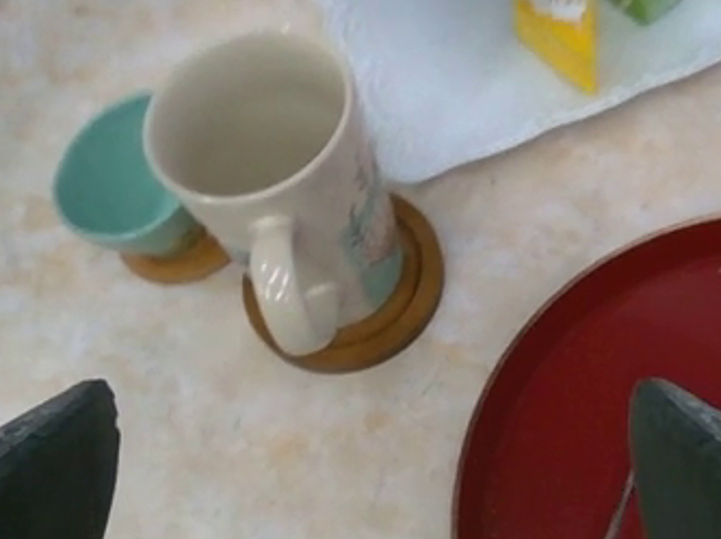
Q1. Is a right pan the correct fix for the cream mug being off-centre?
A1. No

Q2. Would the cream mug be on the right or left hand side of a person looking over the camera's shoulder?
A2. Left

